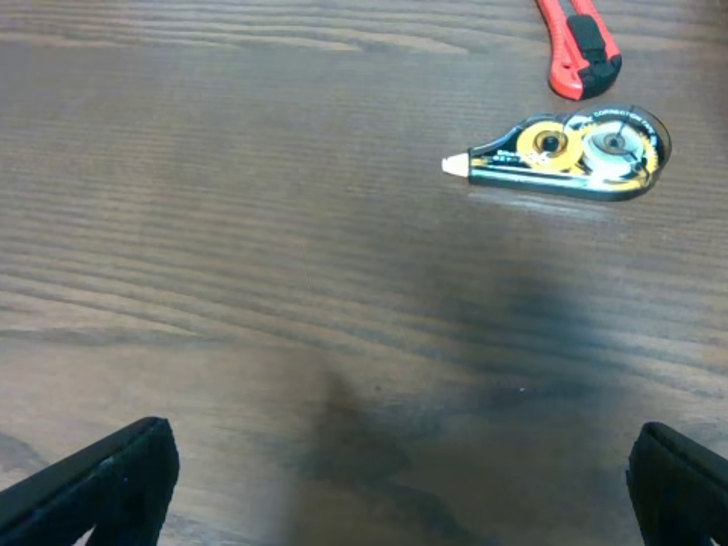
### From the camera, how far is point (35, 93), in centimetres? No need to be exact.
It's about 38 centimetres away.

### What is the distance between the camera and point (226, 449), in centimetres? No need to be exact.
The camera is 20 centimetres from point (226, 449).

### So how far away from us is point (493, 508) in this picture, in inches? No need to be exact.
About 7 inches.

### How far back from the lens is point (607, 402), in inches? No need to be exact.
7 inches from the camera.

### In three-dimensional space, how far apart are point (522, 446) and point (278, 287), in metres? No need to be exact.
Roughly 0.13 metres.

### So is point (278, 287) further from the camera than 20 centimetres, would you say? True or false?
true

